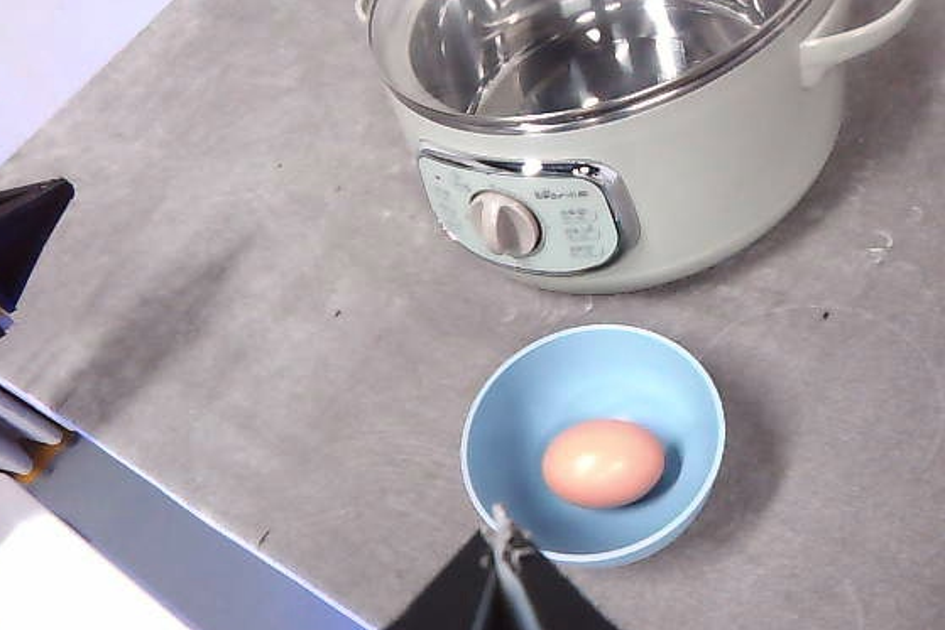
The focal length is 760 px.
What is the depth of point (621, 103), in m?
0.326
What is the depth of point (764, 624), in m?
0.333
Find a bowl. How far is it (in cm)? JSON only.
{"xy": [502, 392], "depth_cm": 38.1}
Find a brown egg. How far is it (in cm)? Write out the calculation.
Location: (604, 465)
Edges: (541, 464), (665, 464)
Apparent size = 665 − 541 = 124 px
Actual size ≈ 5.8 cm
Distance from the camera = focal length × actual size / apparent size = 760 × 5.8 / 124 = 35.5 cm
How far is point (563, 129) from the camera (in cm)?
33.5
